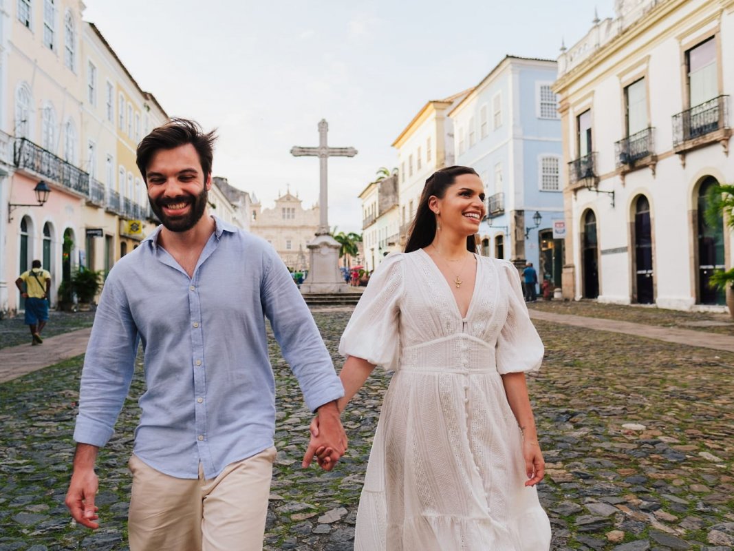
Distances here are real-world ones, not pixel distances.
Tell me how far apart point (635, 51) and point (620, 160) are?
323cm

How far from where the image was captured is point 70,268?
22854 millimetres

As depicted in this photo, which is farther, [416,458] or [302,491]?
[302,491]

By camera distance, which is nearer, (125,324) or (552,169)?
(125,324)

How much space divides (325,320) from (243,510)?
44.3ft

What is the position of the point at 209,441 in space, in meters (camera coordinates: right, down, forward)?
(-0.46, 0.48, 1.86)

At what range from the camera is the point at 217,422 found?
1.88 metres

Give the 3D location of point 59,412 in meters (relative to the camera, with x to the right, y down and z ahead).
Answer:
(-2.78, 1.24, 5.79)

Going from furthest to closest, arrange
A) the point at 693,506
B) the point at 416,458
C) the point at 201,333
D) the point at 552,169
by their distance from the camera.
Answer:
the point at 552,169 → the point at 693,506 → the point at 416,458 → the point at 201,333

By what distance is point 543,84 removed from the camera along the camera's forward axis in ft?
98.3

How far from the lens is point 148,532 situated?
6.06ft

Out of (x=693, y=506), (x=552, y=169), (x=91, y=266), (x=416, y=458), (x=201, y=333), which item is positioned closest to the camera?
(x=201, y=333)

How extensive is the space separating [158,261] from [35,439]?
11.9 feet

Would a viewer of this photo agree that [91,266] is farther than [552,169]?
No

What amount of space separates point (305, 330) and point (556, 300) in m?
24.1

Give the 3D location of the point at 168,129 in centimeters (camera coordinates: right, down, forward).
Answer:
(-61, -45, 197)

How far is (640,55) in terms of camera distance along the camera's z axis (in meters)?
19.3

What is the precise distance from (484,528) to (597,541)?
1.10 meters

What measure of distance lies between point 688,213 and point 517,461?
17.2 m

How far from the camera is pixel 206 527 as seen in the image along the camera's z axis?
1.78m

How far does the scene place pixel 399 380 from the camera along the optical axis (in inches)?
92.3

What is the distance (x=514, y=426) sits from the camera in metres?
2.33

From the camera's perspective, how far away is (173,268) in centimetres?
195
